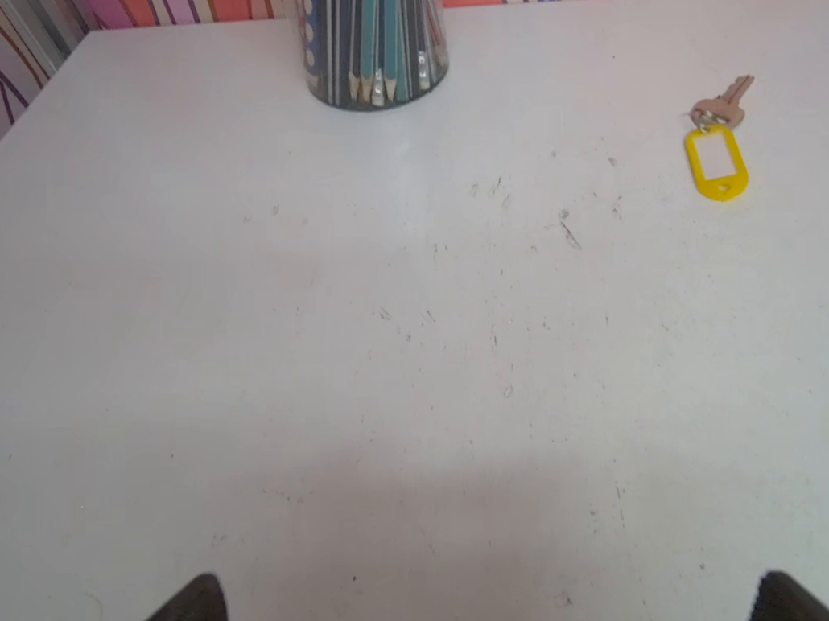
If the yellow tag located at (729, 186) gets towed away from the middle of the image, which side goes first, right or left? right
Seen through the back of a slide of this image, which side holds the yellow tag located at (729, 186), left or right? left
